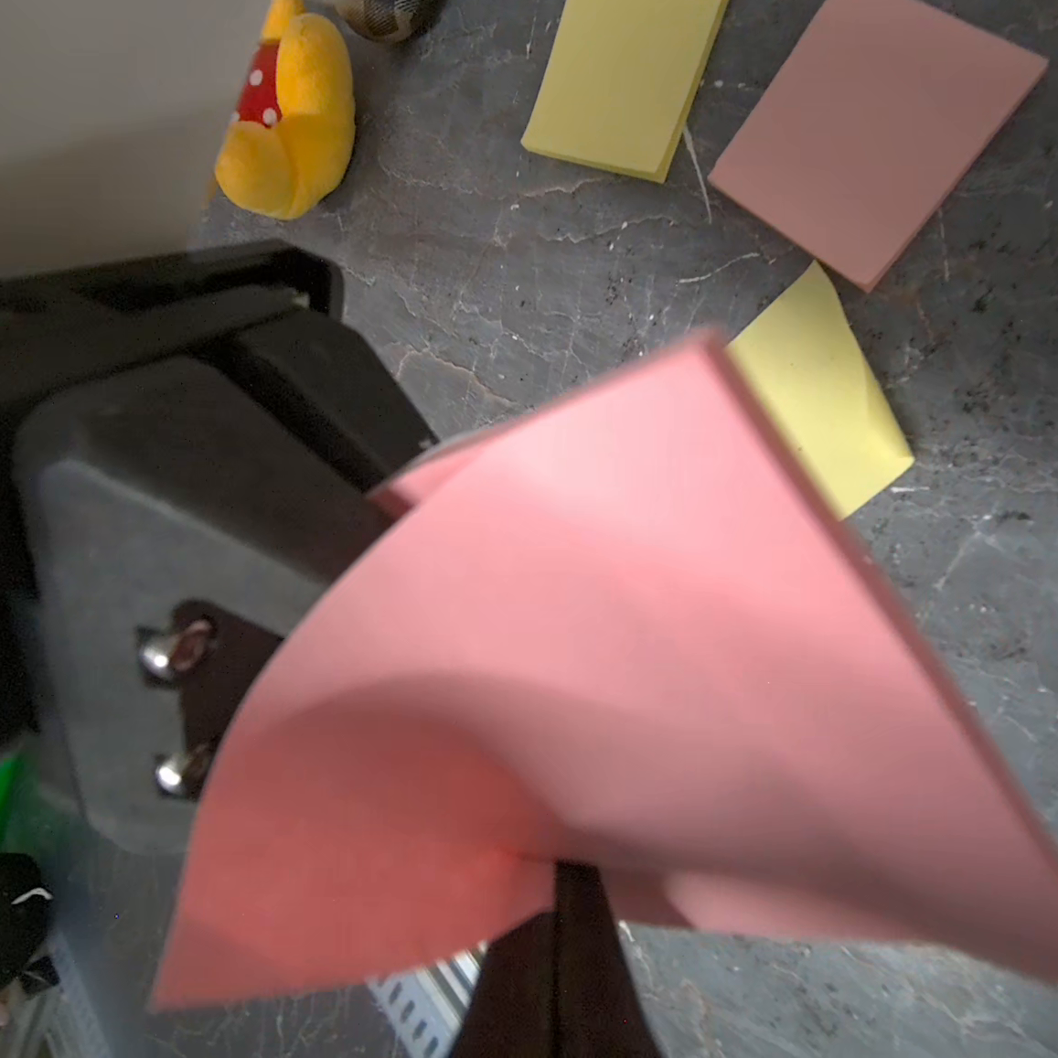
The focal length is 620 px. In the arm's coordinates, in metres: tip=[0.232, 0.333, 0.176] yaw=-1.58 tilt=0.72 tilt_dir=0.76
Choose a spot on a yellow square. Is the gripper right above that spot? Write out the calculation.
Yellow square: at (641, 12)
Going straight down, the gripper lands at: (792, 662)
Offset right in the picture ≈ -0.057 m
Offset up in the picture ≈ 0.252 m
Picture right, in the arm's axes = (cos(yaw), sin(yaw)) = (cos(-1.58), sin(-1.58)) = (-0.009, -1.000)
Picture up, in the arm's axes = (-sin(yaw), cos(yaw)) = (1.000, -0.009)
Move = offset right × picture right + offset up × picture up = -0.057 × (-0.009, -1.000) + 0.252 × (1.000, -0.009) = (0.253, 0.055) m
Goal = tip + move = (0.232, 0.333) + (0.253, 0.055) = (0.485, 0.388) m
Distance to move = √(0.253² + 0.055²) = 0.259 m
Lined up (within 0.02 m)? 0.259 ≥ 0.02, so no
